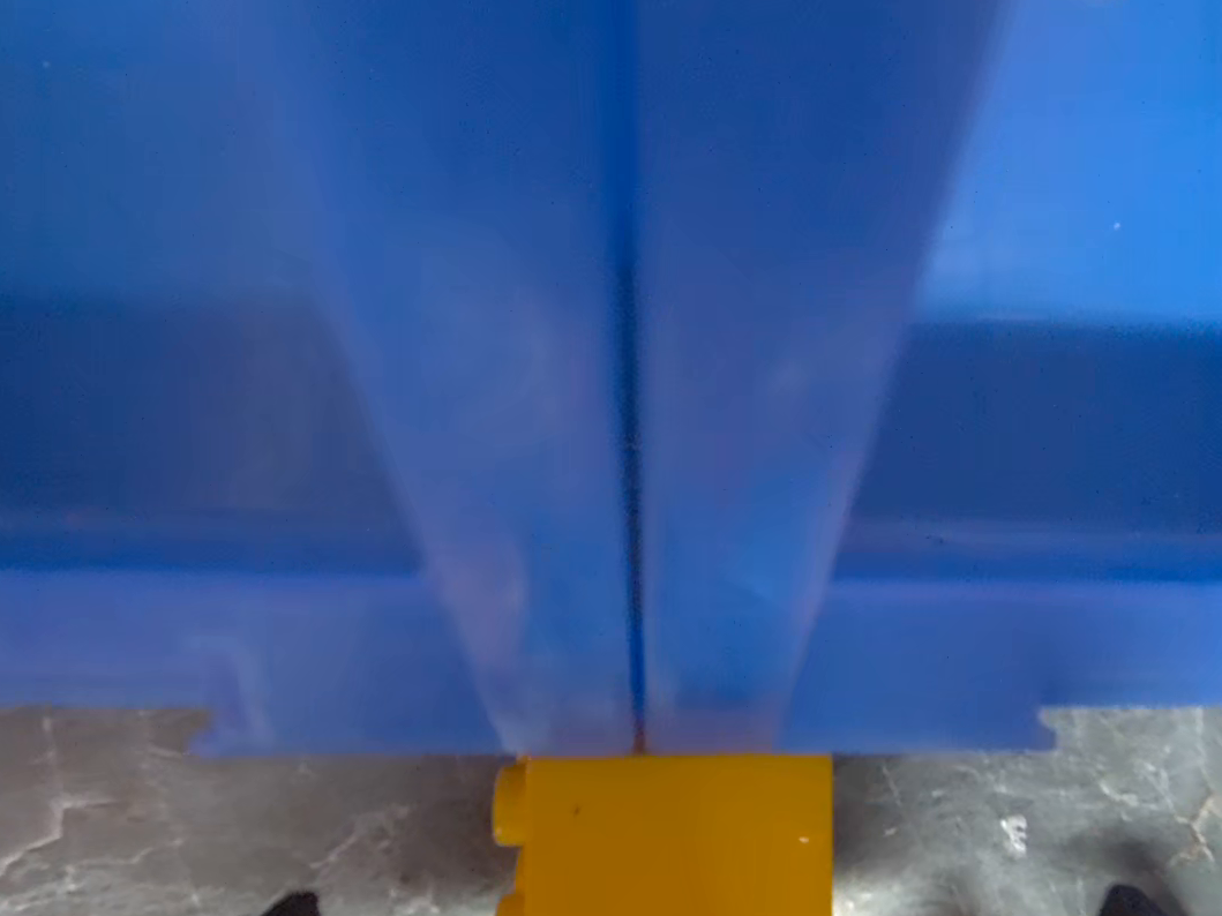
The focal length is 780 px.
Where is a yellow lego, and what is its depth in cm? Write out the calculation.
Location: (666, 913)
Endpoints: (511, 892), (830, 892)
Apparent span = 830 − 511 = 319 px
Physical span ≈ 4.1 cm
Distance from the camera = focal length × physical span / apparent span = 780 × 4.1 / 319 = 10.0 cm
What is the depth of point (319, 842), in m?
0.125
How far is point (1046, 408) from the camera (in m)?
0.132
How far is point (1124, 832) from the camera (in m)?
0.133
